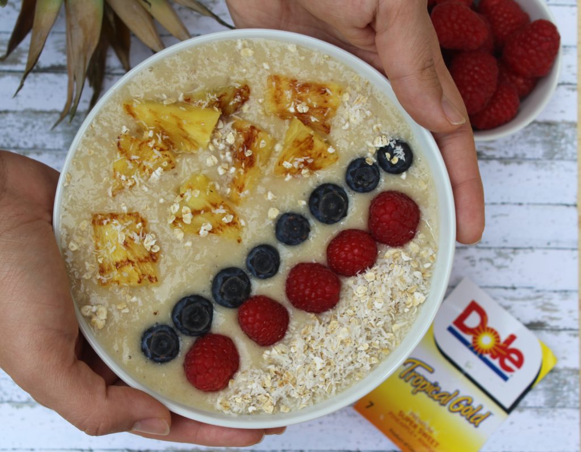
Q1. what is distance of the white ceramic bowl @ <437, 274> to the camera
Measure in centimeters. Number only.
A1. 33.5

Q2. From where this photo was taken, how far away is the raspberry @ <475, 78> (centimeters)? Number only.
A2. 37.3

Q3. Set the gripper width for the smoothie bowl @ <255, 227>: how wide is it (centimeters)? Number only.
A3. 15.1

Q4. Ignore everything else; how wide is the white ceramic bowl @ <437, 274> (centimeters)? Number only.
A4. 15.1

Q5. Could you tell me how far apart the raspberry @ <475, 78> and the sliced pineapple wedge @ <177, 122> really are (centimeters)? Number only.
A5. 13.4

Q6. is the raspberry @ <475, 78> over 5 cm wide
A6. No

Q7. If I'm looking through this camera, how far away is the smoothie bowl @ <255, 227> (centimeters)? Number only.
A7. 32.9

